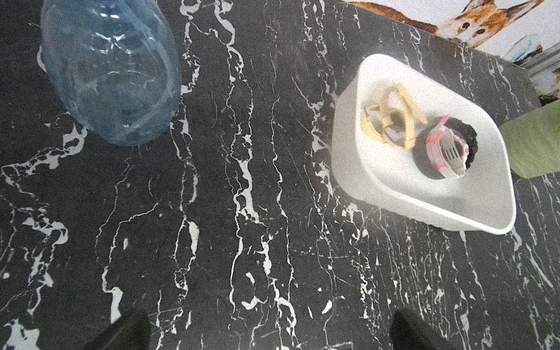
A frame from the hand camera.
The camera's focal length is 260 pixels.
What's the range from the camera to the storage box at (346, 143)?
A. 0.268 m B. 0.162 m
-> A
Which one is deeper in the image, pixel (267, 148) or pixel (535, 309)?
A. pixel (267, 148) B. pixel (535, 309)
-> B
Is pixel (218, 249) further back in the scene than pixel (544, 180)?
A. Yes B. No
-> B
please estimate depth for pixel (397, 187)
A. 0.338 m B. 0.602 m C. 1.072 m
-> A
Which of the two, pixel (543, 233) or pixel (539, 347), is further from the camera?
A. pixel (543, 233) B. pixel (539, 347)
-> A
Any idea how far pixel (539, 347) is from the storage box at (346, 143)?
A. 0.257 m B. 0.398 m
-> B
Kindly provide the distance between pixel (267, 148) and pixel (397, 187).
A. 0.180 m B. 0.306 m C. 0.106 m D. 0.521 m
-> A
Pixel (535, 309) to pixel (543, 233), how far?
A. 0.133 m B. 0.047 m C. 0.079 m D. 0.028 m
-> A
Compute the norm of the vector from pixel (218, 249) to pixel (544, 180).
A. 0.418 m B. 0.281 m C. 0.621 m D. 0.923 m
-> C
